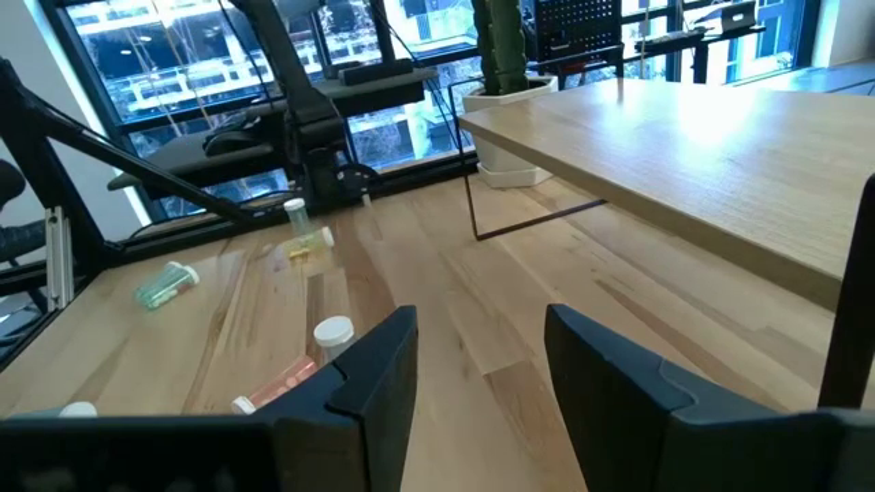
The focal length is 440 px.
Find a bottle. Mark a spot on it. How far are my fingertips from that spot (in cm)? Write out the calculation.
Where the fingertips would meet: pixel (489, 322), depth ≈ 10.9 cm
Bottle: pixel (335, 332), depth ≈ 30.0 cm
Forward = object depth - fingertip depth = 30.0 - 10.9 = 19.1 cm
Right of the fingertips ≈ -8.6 cm
Down from the fingertips ≈ 4.0 cm
Total distance = √(forward² + right² + down²) = √(19.1² + (-8.6)² + 4.0²) = 21.3 cm
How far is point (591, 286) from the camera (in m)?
0.40
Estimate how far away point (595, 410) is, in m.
0.08
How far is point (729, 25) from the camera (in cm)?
258.7
